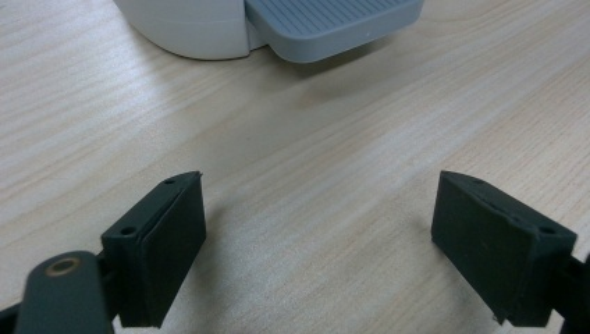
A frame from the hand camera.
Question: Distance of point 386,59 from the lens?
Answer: 5.9 inches.

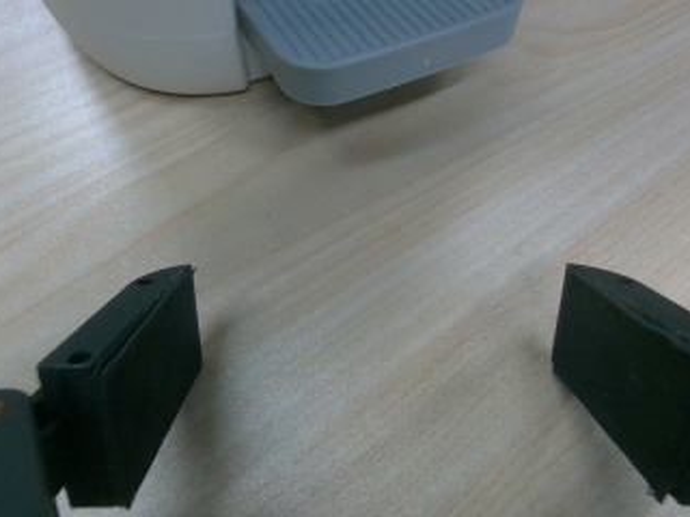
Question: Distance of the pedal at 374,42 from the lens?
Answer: 4.4 inches.

